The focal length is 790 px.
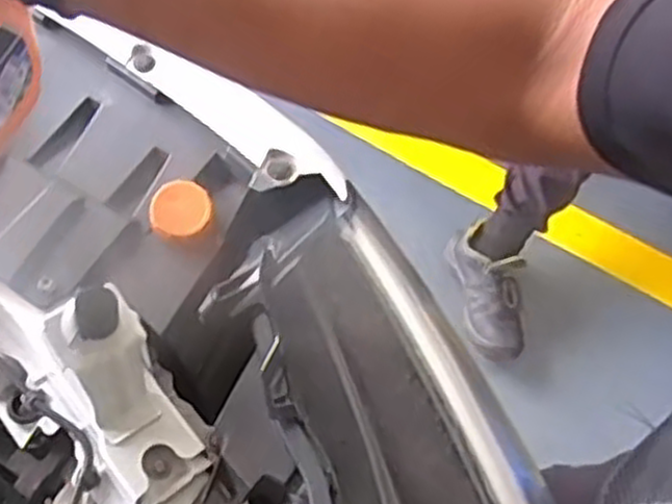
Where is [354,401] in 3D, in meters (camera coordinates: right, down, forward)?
(0.011, 0.101, 0.537)

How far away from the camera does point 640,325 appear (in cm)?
154.8

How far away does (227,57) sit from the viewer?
0.408m

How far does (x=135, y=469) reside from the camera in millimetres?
538

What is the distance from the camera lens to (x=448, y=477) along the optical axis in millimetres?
517

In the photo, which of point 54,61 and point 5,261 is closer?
point 5,261

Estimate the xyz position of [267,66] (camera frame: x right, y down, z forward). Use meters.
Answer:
(-0.036, -0.094, 0.404)

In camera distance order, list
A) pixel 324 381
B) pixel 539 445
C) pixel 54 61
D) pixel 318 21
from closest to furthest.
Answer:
pixel 318 21, pixel 324 381, pixel 54 61, pixel 539 445

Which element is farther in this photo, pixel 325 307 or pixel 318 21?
pixel 325 307

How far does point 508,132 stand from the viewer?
39.8 centimetres

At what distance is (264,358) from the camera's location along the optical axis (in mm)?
552

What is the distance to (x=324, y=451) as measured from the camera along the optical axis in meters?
0.515

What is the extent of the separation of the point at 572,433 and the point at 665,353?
218 millimetres

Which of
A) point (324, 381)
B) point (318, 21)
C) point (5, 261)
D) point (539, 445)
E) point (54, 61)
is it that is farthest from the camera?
point (539, 445)

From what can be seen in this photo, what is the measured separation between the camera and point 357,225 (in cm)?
61.7

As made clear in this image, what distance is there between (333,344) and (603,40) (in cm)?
28.3

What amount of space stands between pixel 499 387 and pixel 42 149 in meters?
1.069

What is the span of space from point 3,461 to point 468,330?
104.1cm

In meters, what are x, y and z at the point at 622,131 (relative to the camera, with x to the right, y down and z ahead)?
(0.110, -0.047, 0.338)

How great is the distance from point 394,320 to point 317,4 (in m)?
0.257

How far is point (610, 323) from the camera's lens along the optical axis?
1.554 m

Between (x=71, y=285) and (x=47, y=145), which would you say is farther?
(x=47, y=145)

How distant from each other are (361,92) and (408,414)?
0.765 ft
